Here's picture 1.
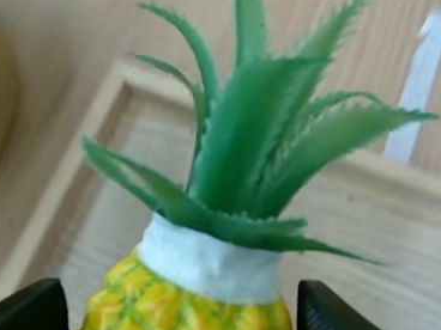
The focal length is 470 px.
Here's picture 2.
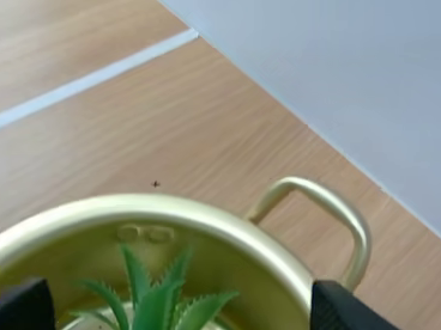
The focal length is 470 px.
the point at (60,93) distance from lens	0.336 m.
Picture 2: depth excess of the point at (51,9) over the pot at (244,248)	0.202 m.
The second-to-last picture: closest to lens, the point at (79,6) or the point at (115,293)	The point at (115,293).
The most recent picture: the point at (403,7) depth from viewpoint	0.231 m.
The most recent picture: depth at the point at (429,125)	0.255 m.
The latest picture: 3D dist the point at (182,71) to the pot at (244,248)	0.205 m.
